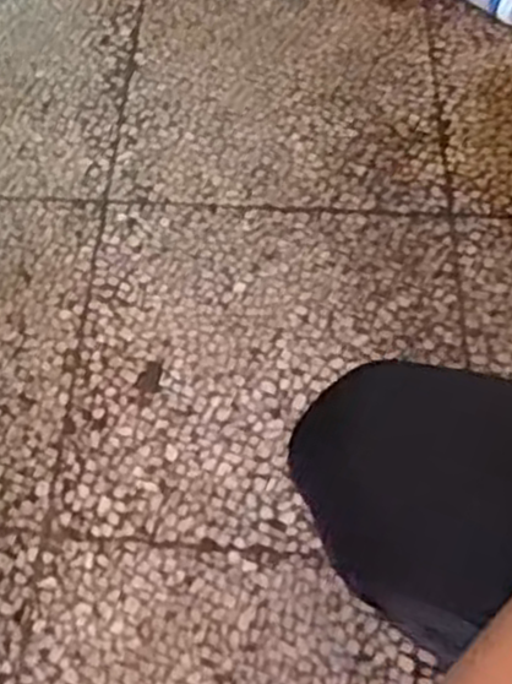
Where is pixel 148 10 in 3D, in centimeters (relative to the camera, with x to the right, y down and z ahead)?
(-14.3, -44.7, 120.9)

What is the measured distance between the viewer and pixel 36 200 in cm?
104.3

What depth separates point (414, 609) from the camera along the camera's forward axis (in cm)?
58.0

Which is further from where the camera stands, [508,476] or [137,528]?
[137,528]

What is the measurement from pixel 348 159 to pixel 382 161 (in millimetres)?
39

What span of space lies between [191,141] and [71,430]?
38.6 cm

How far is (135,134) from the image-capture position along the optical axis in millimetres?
1096

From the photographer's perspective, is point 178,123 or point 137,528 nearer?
point 137,528

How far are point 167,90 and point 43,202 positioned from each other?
0.226 metres

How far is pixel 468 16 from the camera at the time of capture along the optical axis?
122.5cm

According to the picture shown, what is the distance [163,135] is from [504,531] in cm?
67.5

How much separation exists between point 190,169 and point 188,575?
0.461 m

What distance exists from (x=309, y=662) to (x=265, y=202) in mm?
482

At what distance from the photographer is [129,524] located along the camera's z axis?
33.82 inches

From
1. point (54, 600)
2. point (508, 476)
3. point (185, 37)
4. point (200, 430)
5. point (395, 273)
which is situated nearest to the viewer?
point (508, 476)

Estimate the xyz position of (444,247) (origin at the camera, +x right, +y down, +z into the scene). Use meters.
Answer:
(0.200, -0.105, 1.027)

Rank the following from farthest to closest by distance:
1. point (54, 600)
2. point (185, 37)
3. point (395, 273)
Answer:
point (185, 37)
point (395, 273)
point (54, 600)

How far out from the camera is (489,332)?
38.33 inches

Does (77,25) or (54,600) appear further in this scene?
(77,25)

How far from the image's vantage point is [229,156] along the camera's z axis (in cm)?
108.4

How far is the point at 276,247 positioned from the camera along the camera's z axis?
1.017 meters

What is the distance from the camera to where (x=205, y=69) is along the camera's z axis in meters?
1.165

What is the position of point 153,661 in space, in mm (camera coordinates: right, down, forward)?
(-86, 256, 801)
